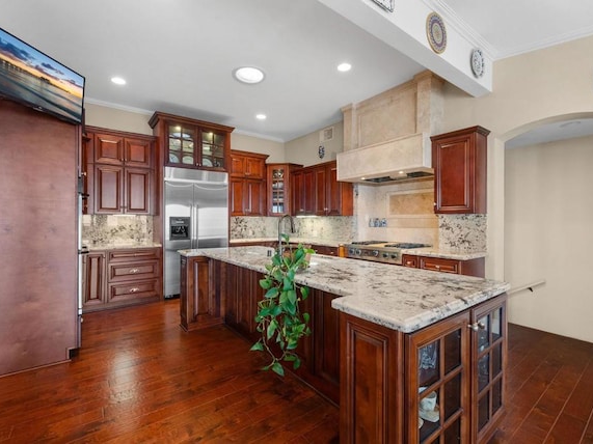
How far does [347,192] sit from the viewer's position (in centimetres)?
503

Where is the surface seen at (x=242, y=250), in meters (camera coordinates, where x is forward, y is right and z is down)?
(3.44, -0.63, 0.33)

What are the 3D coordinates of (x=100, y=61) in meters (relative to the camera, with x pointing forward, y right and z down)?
(3.40, -2.27, -1.86)

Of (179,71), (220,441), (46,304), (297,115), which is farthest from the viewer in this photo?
(297,115)

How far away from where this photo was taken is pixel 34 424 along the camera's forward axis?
180 centimetres

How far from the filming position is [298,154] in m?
6.48

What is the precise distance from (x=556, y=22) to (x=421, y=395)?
349 centimetres

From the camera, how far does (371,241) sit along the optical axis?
4.80 m

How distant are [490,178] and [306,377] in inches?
119

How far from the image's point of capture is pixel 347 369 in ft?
4.34

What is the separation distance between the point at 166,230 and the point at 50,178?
7.05 feet

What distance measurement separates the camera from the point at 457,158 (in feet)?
11.2

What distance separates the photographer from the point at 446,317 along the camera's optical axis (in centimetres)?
132

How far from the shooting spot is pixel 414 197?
14.4ft

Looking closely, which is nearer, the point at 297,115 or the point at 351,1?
the point at 351,1

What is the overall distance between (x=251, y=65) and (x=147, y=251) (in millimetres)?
3055

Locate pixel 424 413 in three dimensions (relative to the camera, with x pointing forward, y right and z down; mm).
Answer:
(1335, 585, 875)

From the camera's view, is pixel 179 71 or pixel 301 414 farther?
pixel 179 71

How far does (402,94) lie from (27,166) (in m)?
4.26

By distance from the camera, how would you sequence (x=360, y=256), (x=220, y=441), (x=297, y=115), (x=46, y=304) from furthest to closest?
(x=297, y=115) → (x=360, y=256) → (x=46, y=304) → (x=220, y=441)

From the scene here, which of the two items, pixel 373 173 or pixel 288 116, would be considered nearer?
pixel 373 173

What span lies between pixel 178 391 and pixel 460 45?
388 cm

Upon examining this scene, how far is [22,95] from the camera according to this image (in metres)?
2.19
